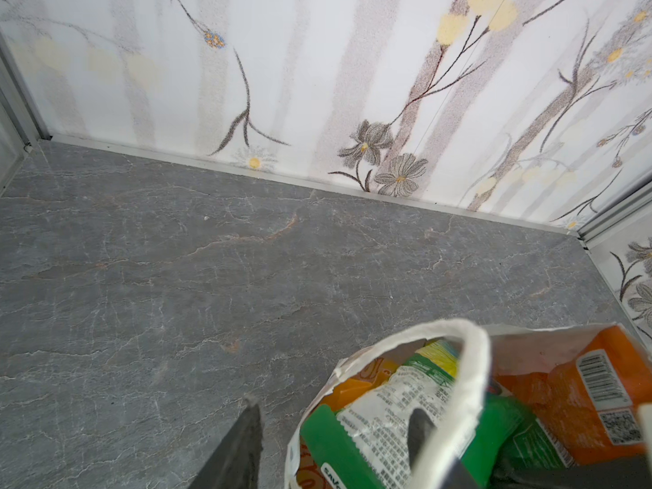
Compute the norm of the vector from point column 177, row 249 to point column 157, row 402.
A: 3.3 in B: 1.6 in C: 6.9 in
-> C: 6.9 in
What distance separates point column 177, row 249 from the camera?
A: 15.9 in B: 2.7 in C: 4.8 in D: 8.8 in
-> A: 15.9 in
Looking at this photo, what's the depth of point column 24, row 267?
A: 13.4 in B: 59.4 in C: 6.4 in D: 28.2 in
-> A: 13.4 in
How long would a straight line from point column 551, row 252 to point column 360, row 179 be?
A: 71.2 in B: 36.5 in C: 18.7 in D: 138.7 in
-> C: 18.7 in
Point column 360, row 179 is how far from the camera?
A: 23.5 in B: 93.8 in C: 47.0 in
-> A: 23.5 in
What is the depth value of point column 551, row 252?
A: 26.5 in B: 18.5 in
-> A: 26.5 in
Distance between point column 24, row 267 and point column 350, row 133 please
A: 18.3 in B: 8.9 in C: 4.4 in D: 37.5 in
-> A: 18.3 in
